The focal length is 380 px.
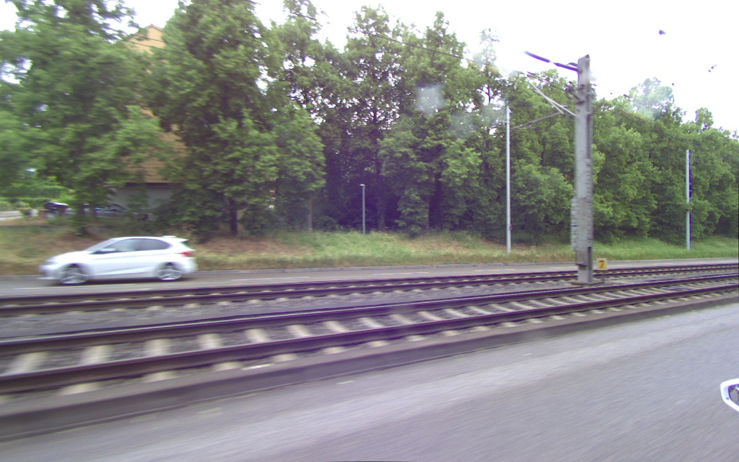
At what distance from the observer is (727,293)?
958 centimetres

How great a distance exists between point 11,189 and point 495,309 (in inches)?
781

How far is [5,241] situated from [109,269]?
22.8 feet

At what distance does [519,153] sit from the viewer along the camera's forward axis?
98.6ft

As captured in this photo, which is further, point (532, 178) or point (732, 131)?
point (732, 131)

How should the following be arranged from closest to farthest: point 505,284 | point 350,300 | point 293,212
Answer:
point 350,300, point 505,284, point 293,212

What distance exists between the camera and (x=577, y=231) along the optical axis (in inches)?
505

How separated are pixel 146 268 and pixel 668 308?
14855 millimetres

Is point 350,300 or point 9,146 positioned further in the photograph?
point 9,146

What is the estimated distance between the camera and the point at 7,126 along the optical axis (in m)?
14.5

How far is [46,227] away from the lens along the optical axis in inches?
720

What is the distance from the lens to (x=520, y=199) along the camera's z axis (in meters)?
27.4

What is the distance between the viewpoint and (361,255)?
68.1ft

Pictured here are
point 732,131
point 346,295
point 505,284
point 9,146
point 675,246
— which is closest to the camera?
point 346,295

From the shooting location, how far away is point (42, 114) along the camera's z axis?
16.0 m

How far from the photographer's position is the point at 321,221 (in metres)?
33.0

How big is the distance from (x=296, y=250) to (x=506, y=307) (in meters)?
14.0

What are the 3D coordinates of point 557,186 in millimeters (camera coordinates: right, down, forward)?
(13909, -3425, 28380)

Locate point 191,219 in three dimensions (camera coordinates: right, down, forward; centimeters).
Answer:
(-907, -71, 1899)

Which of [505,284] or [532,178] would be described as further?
[532,178]

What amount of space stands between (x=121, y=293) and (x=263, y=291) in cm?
329

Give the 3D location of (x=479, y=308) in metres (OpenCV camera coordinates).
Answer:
(2.20, 1.47, 7.80)

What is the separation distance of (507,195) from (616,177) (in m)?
16.3
